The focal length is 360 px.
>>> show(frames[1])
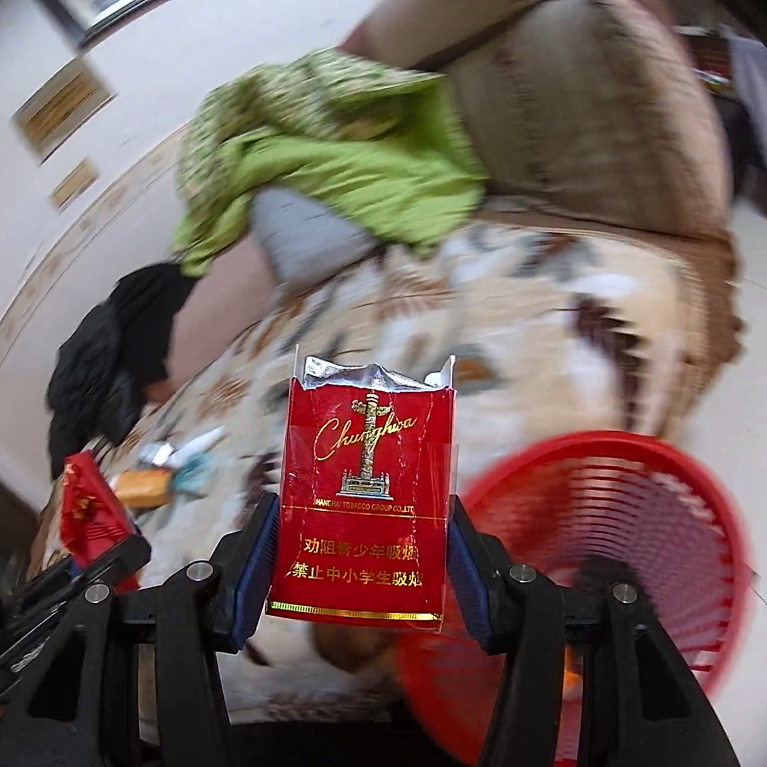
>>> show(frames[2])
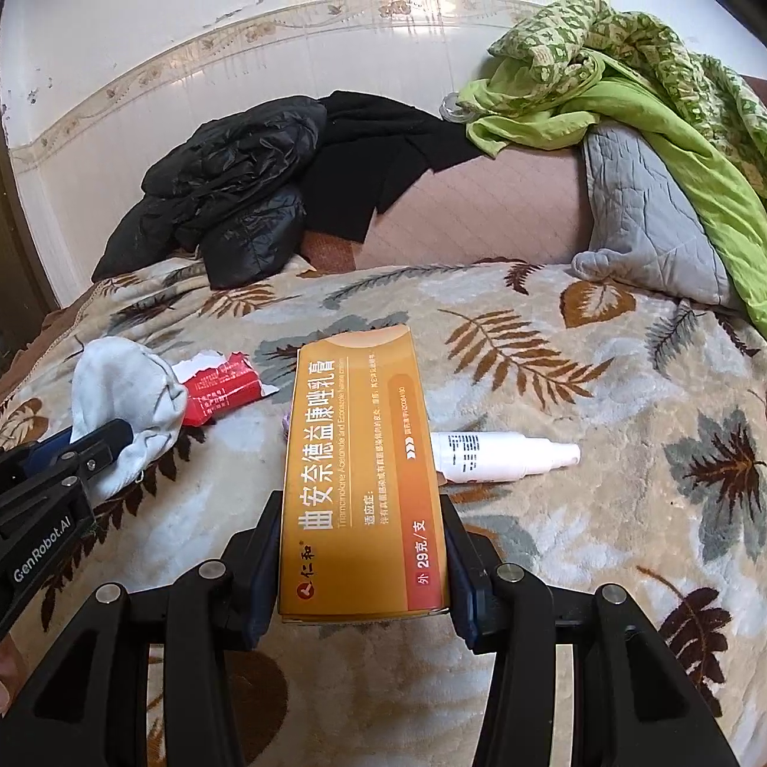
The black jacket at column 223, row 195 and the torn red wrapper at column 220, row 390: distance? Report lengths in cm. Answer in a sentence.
Measured in 3D, the distance from the black jacket at column 223, row 195 to the torn red wrapper at column 220, row 390 is 37.1 centimetres.
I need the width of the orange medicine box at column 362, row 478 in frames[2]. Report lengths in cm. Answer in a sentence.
The real-world width of the orange medicine box at column 362, row 478 in frames[2] is close to 4.5 centimetres.
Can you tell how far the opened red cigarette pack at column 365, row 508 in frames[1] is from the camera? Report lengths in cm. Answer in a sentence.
In camera coordinates, the opened red cigarette pack at column 365, row 508 in frames[1] has a depth of 10.3 centimetres.
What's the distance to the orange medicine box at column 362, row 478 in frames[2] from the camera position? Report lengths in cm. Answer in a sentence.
The camera sees the orange medicine box at column 362, row 478 in frames[2] at a depth of 10.4 centimetres.
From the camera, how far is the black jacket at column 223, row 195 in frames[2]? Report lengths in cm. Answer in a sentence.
The camera depth at the black jacket at column 223, row 195 in frames[2] is 45.0 centimetres.
